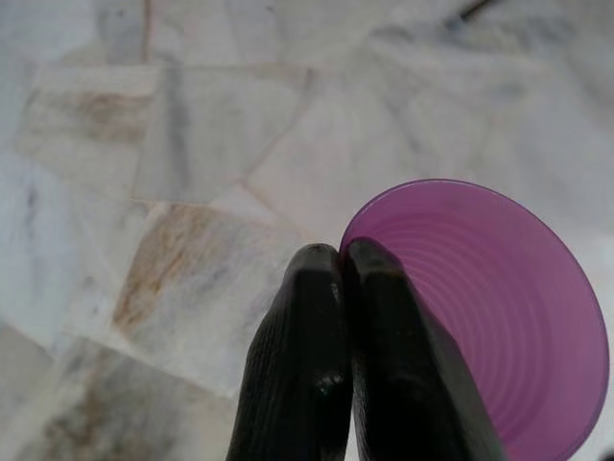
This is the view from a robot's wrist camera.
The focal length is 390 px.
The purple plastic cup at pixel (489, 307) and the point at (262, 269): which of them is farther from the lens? The point at (262, 269).
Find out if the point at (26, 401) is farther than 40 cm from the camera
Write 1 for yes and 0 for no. 1
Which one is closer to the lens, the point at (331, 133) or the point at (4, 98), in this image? The point at (331, 133).
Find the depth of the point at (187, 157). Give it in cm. Approximately 82.5 cm.
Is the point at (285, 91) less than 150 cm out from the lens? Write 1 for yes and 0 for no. 1
